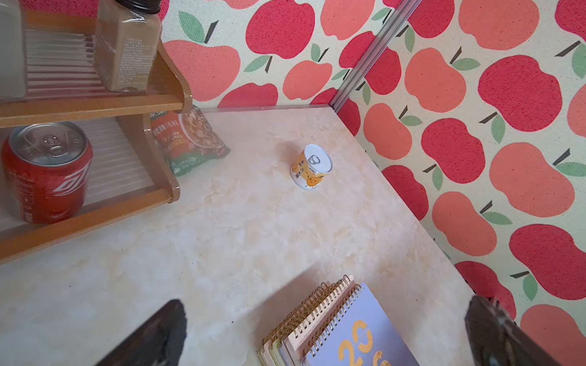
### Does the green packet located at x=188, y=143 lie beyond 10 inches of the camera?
yes

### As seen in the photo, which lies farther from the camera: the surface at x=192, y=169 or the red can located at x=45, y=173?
surface at x=192, y=169

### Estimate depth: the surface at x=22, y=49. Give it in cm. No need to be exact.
23

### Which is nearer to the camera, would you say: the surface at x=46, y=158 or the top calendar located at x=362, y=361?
surface at x=46, y=158

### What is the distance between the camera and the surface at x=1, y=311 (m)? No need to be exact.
0.30

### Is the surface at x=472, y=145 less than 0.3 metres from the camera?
no

